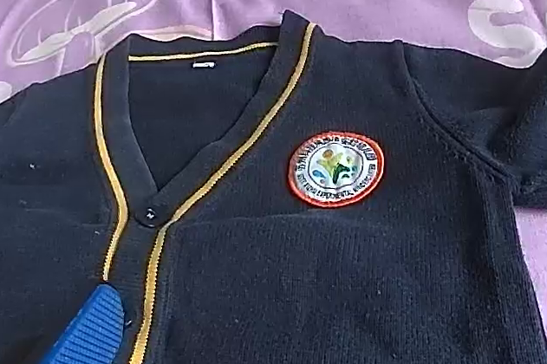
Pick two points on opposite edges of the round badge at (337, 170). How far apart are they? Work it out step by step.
True size: about 5.1 cm
Opposite edges: (289, 170), (384, 170)
Size in pixels = 384 - 289 = 95 px
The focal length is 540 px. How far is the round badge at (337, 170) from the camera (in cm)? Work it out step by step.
Distance = focal length * true size / size in pixels = 540 * 5.1 / 95 = 29.0 cm
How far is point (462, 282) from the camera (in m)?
0.218
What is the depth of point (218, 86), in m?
0.352
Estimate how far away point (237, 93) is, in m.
0.345
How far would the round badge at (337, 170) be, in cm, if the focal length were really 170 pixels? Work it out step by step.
Distance = focal length * true size / size in pixels = 170 * 5.1 / 95 = 9.1 cm
